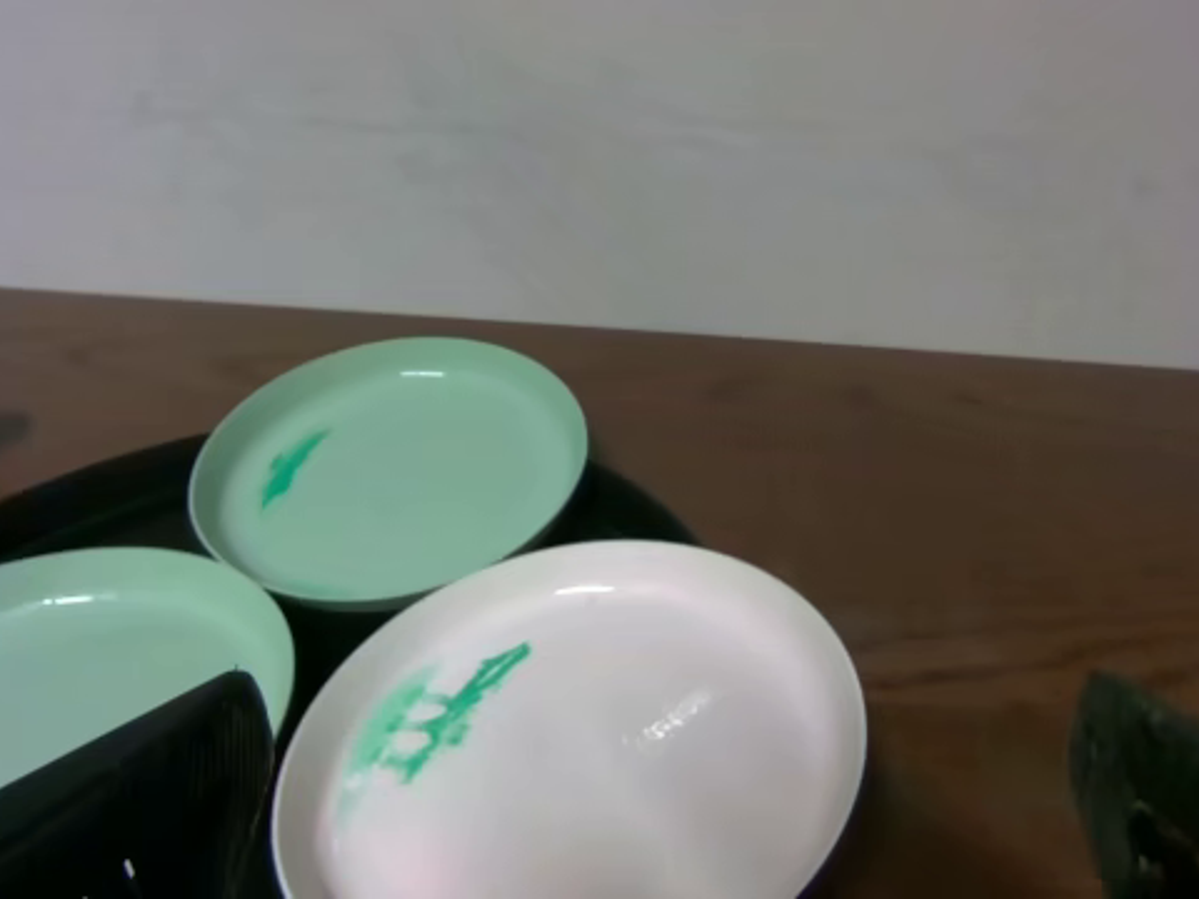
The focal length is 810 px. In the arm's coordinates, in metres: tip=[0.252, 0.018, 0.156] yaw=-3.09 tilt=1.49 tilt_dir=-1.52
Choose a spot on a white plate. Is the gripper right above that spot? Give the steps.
White plate: at (613, 725)
Going straight down, the gripper lands: below the picture
Error right in the picture ≈ -0.013 m
Error up in the picture ≈ 0.132 m
Picture right, in the arm's axes = (cos(yaw), sin(yaw)) = (cos(-3.09), sin(-3.09)) = (-0.999, -0.052)
Picture up, in the arm's axes = (-sin(yaw), cos(yaw)) = (0.052, -0.999)
Move = error right × picture right + error up × picture up = -0.013 × (-0.999, -0.052) + 0.132 × (0.052, -0.999) = (0.020, -0.131) m
Target = tip + move = (0.252, 0.018) + (0.020, -0.131) = (0.272, -0.113) m
Distance to move = √(0.020² + (-0.131)²) = 0.133 m
Lined up (within 0.02 m)? 0.133 ≥ 0.02, so no
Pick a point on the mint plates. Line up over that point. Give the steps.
Mint plates: at (16, 687)
Going straight down, the gripper lands: below the picture
Error right in the picture ≈ -0.236 m
Error up in the picture ≈ 0.149 m
Picture right, in the arm's axes = (cos(yaw), sin(yaw)) = (cos(-3.09), sin(-3.09)) = (-0.999, -0.052)
Picture up, in the arm's axes = (-sin(yaw), cos(yaw)) = (0.052, -0.999)
Move = error right × picture right + error up × picture up = -0.236 × (-0.999, -0.052) + 0.149 × (0.052, -0.999) = (0.244, -0.137) m
Target = tip + move = (0.252, 0.018) + (0.244, -0.137) = (0.496, -0.119) m
Distance to move = √(0.244² + (-0.137)²) = 0.280 m
Already lined up (within 0.02 m)? 0.280 ≥ 0.02, so no
